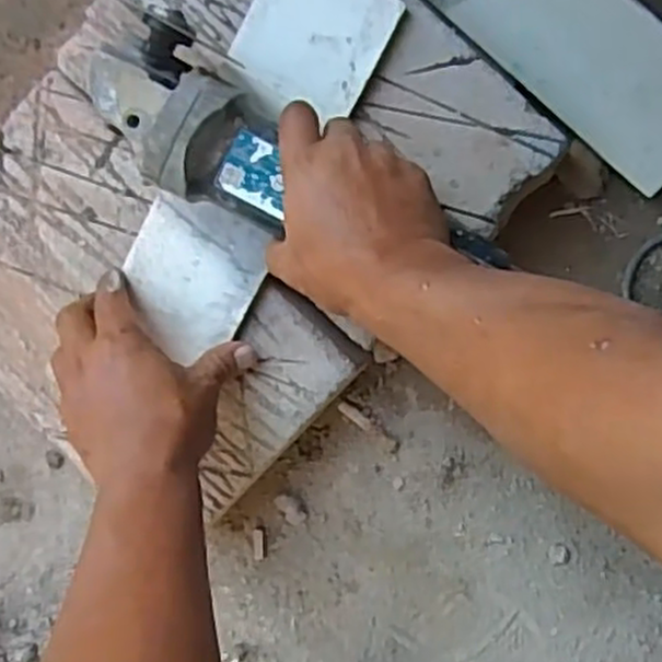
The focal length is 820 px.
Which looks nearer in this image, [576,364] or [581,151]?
[576,364]

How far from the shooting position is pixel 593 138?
1.819ft

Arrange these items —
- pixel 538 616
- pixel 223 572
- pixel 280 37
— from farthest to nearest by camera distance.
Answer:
pixel 223 572, pixel 538 616, pixel 280 37

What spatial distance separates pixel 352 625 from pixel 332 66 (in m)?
0.416

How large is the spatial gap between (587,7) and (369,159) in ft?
0.646

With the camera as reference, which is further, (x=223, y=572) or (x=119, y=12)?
(x=223, y=572)

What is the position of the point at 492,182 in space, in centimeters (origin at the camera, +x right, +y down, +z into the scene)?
(10.8, -9.7, 52.8)

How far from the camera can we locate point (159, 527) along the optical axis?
0.426 metres

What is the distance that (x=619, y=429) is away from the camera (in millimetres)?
278

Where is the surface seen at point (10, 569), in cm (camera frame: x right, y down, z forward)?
(-25.7, 19.6, 72.4)

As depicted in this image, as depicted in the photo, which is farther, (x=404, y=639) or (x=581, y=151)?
(x=404, y=639)

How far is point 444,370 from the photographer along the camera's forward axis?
373mm

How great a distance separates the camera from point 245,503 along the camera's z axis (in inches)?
26.45

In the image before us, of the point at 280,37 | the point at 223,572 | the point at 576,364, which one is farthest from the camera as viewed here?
the point at 223,572

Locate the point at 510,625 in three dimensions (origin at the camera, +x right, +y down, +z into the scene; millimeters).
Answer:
(137, 221, 606)

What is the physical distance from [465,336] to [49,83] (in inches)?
15.17

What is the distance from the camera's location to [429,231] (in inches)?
17.37

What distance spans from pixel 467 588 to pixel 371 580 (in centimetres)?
7.7

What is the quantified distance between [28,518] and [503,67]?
20.42 inches

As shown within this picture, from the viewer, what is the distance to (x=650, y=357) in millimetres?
276

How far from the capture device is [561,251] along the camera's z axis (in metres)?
0.587

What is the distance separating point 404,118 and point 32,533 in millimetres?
458

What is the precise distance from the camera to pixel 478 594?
61.2 centimetres
